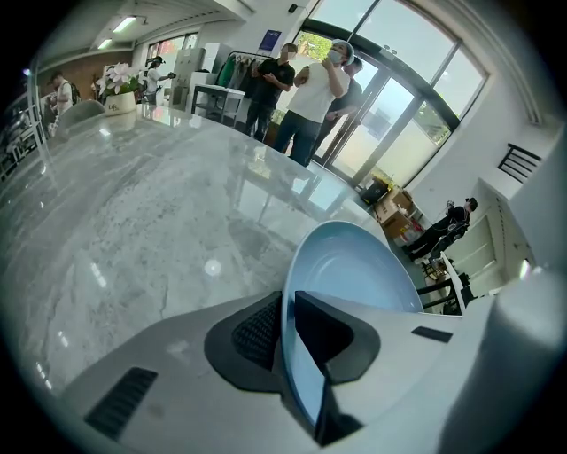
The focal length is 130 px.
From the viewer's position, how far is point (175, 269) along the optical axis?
0.10 metres

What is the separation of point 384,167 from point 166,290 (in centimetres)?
337.6

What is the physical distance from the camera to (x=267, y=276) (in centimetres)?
13.1

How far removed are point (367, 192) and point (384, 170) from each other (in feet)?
2.15

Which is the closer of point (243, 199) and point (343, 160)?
point (243, 199)

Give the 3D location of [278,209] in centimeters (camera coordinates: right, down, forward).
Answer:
(-1.0, -2.6, 20.0)

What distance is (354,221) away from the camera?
0.927 ft

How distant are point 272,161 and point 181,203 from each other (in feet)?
0.73

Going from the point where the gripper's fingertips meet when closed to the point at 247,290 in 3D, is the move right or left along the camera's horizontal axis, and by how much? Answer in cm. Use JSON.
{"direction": "left", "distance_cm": 4.3}

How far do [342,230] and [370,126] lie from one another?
121.05 inches

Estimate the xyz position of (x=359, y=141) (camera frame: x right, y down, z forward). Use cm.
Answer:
(147.6, -171.6, 222.0)

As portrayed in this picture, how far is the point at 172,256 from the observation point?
3.96 inches

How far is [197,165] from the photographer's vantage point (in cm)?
18.6

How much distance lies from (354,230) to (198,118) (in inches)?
21.06

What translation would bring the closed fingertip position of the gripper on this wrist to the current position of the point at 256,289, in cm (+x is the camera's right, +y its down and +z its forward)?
(-3.5, 0.6, 0.8)

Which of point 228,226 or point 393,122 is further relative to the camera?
point 393,122

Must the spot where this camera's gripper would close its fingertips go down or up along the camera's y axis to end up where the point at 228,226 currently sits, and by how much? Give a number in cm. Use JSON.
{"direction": "up", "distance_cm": 5.4}

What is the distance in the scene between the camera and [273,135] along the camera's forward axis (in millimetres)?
2102

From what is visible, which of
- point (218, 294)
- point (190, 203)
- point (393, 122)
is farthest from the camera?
point (393, 122)

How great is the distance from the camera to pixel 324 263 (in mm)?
153

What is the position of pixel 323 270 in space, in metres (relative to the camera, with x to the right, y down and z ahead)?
(0.045, 0.052, 0.150)

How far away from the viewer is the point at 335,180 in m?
2.63

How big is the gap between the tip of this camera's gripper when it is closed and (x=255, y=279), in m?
0.04

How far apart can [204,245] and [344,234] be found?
6.51 inches

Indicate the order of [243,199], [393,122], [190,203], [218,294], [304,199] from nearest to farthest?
[218,294]
[190,203]
[243,199]
[304,199]
[393,122]

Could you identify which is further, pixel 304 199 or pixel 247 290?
pixel 304 199

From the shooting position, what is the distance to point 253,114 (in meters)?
1.44
